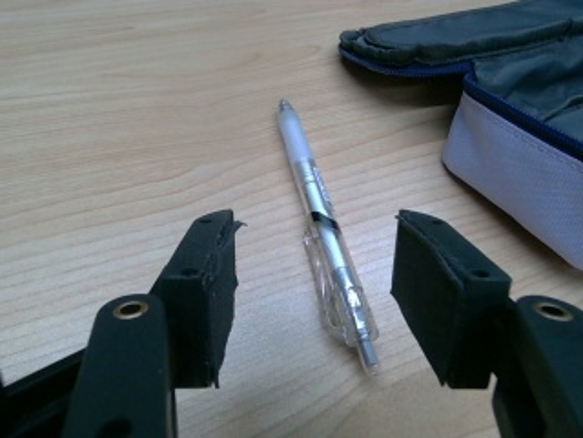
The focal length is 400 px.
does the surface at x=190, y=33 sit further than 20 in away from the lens No.
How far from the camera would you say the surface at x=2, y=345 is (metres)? About 0.127 m.
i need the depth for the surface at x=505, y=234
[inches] Looks like 6.9 in.
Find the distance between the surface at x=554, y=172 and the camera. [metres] That's 0.151 m.
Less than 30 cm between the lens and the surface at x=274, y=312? Yes.
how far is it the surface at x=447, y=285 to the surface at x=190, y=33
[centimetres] Best guess: 25.9 cm.
